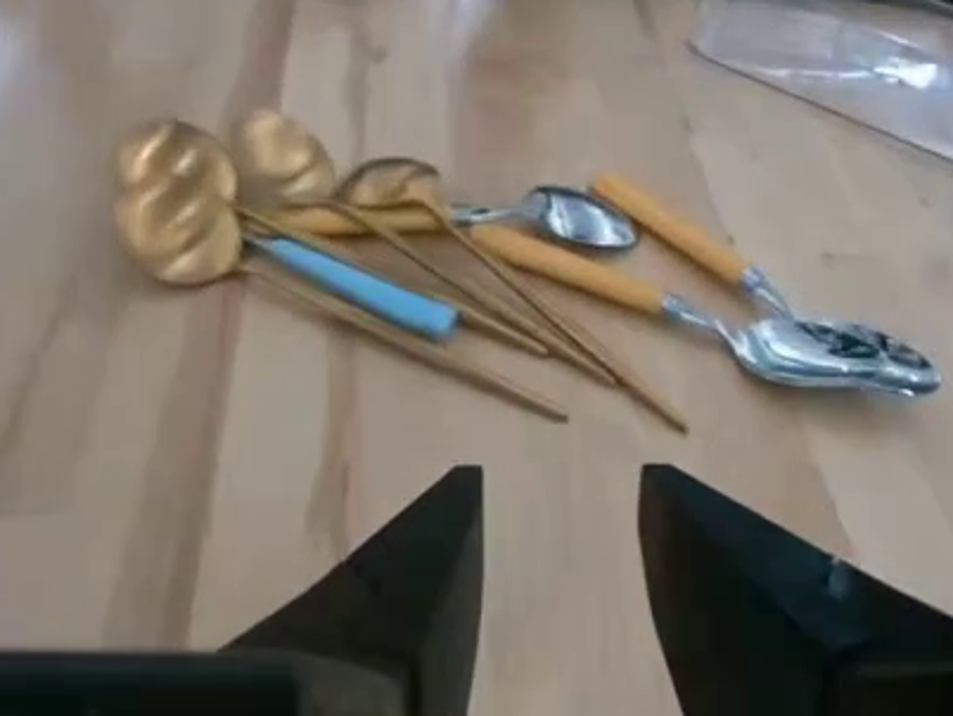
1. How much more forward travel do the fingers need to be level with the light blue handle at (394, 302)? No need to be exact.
around 21 centimetres
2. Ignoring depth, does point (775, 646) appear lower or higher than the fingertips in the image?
lower
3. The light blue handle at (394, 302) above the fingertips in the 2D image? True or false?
true
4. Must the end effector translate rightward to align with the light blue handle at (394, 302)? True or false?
false
